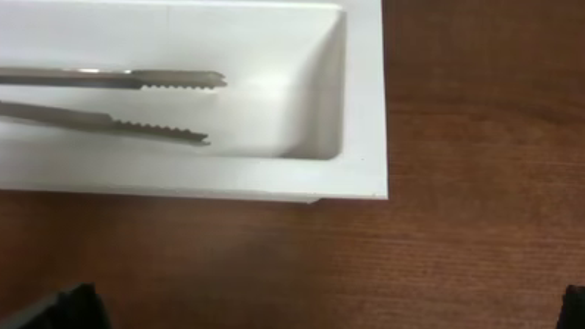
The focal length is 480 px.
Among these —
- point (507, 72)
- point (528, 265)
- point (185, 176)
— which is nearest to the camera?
point (185, 176)

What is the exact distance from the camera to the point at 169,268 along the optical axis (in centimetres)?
21.6

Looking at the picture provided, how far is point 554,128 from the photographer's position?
0.811 feet

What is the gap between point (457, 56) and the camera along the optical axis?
280mm

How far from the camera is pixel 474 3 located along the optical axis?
0.306 metres

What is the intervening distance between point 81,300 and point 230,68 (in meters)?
0.192

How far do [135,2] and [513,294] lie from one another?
226mm

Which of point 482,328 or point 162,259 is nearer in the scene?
point 482,328

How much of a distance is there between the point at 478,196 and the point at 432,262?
43mm

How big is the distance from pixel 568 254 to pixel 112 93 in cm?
24.4

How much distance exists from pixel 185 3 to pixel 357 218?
0.449 ft

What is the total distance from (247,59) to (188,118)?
0.148 feet

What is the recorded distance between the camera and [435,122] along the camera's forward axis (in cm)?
25.3

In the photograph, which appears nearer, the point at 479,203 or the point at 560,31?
the point at 479,203

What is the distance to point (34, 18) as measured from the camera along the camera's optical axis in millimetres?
254

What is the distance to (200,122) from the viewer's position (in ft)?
0.834

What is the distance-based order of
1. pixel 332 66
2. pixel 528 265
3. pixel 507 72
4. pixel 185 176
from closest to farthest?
pixel 185 176
pixel 528 265
pixel 332 66
pixel 507 72

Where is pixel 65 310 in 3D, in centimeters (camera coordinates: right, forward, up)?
(-3.9, 8.7, -2.5)

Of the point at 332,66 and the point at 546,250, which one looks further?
the point at 332,66

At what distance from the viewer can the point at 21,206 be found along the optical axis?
23.7cm

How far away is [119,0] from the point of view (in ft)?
0.798

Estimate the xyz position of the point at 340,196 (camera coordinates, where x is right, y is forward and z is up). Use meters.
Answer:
(0.017, 0.172, -0.011)

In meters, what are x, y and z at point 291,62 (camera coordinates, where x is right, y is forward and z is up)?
(0.000, 0.261, 0.056)
